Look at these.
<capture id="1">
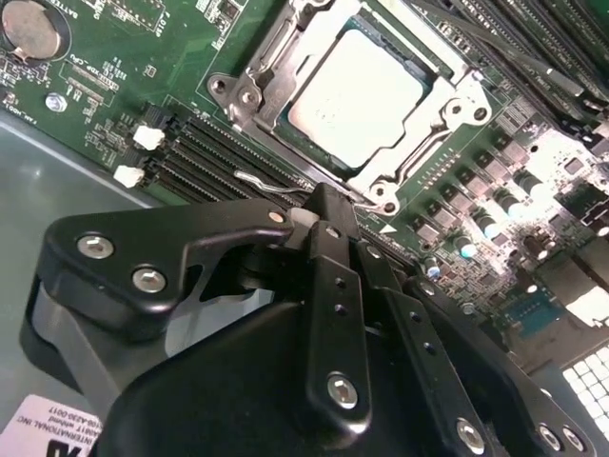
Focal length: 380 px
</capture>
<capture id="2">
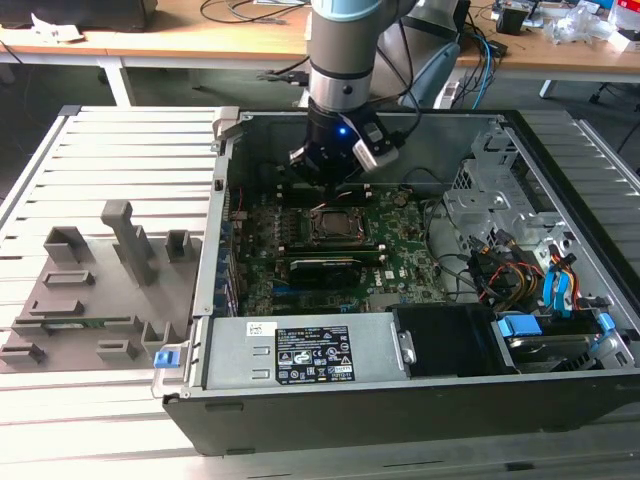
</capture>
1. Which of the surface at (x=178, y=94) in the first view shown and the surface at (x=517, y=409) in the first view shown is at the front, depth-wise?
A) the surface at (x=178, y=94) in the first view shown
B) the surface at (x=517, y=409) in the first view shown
B
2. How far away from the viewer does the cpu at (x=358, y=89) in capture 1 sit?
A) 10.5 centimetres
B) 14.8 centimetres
B
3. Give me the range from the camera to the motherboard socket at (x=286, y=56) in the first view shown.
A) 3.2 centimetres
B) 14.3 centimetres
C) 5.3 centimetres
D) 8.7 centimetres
B
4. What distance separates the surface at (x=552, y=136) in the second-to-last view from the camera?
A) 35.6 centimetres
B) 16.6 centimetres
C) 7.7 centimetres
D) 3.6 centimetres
B
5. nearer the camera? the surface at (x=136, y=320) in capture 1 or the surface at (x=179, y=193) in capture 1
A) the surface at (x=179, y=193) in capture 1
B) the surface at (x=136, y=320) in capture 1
B
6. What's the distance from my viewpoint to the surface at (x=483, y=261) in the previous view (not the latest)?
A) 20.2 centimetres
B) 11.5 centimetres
A
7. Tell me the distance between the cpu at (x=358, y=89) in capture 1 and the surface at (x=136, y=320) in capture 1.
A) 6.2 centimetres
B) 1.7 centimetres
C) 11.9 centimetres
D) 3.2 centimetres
C
